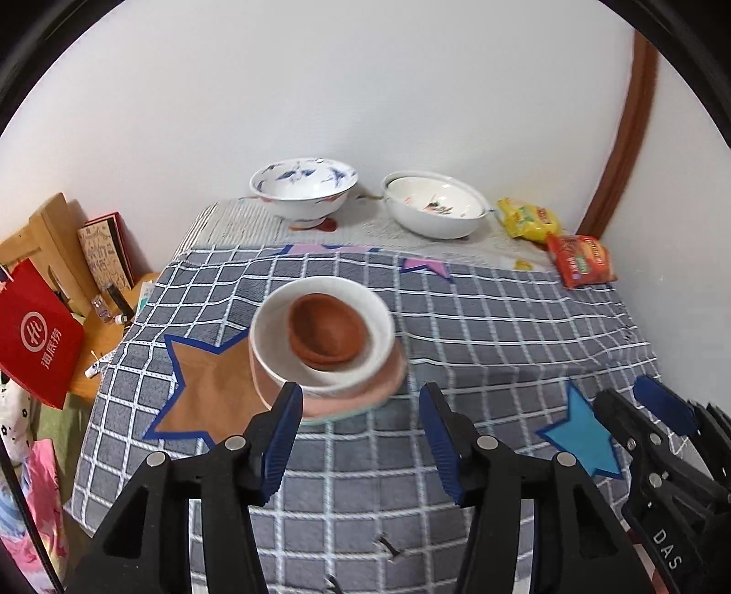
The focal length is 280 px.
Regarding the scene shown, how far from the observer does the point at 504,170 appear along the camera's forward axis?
51.3cm

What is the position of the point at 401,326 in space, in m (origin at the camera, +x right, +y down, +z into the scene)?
(0.048, 0.011, 0.330)

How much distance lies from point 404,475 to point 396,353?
11.7 centimetres

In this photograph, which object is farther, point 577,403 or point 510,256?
point 510,256

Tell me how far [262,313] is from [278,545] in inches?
8.23

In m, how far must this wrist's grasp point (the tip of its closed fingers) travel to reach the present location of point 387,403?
0.14

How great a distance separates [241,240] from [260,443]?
42.2 cm

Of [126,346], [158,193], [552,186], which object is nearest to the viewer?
[126,346]

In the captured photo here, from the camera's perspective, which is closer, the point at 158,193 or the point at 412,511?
the point at 412,511

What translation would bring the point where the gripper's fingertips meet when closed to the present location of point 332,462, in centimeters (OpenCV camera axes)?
(-2.5, 9.5, 9.7)

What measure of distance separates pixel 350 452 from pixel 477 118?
2.011 ft

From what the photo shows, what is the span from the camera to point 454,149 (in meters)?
0.48

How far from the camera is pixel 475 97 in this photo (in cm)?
39.2

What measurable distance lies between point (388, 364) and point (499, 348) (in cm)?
16.7

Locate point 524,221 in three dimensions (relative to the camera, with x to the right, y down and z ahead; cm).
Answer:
(32.8, -19.4, 47.2)

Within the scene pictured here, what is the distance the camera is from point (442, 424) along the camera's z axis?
0.08m

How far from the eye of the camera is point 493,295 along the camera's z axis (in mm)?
385

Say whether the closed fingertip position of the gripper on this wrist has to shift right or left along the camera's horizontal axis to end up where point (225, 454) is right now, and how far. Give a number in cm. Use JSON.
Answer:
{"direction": "left", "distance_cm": 3.9}

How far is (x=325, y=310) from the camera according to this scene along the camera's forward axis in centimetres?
26.7

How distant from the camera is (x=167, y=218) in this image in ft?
1.72

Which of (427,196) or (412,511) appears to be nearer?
(412,511)

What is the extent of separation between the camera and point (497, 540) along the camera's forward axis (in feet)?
0.13

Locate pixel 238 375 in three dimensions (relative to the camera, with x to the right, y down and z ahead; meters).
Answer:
(-0.125, 0.059, 0.265)

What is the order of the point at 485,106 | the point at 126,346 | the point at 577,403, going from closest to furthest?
1. the point at 126,346
2. the point at 577,403
3. the point at 485,106

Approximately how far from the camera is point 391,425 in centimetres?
25.4

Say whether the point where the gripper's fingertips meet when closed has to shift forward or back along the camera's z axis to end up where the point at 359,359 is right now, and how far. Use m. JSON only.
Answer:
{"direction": "forward", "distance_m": 0.114}

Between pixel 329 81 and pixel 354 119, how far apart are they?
3.71 inches
